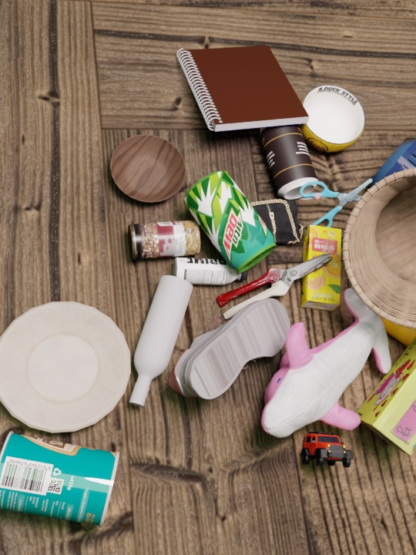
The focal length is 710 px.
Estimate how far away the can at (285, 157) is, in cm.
119.6
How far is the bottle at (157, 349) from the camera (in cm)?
105.1
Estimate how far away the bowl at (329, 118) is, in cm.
124.1
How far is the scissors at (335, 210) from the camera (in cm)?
118.6
